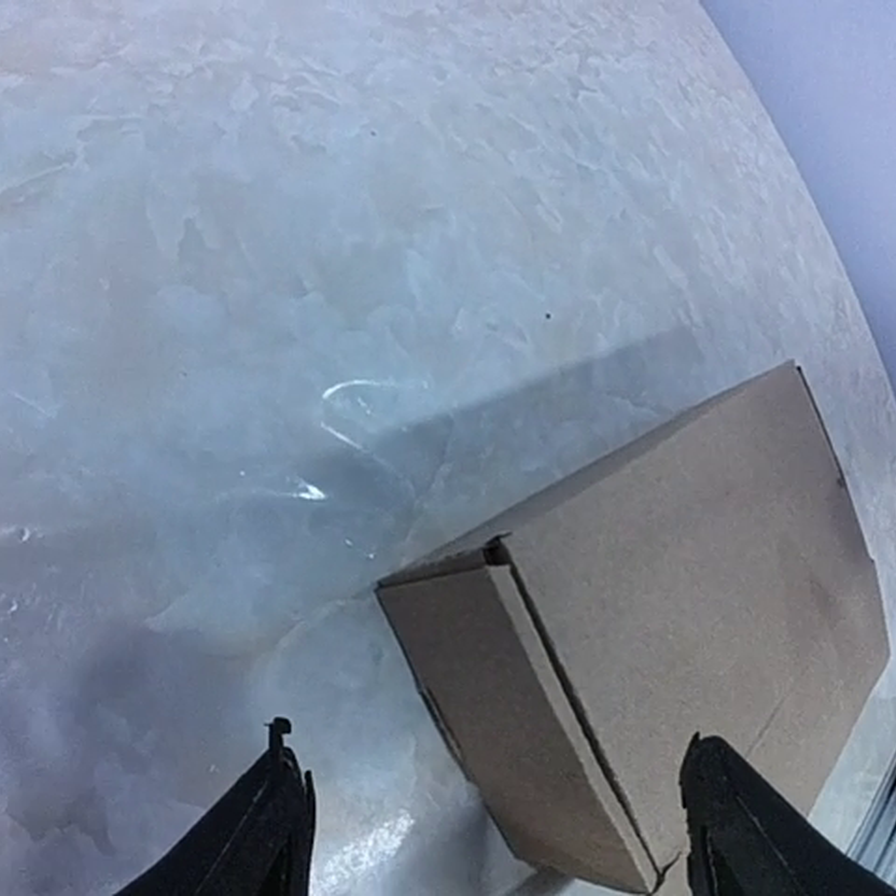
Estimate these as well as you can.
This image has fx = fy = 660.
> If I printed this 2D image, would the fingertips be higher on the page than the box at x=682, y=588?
no
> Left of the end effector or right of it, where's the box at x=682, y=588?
right
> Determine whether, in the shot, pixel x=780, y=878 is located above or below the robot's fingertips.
below
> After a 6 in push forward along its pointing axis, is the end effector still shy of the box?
no
